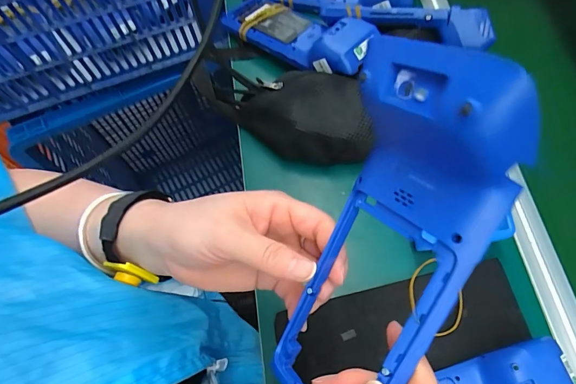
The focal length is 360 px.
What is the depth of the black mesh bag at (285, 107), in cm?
43.7
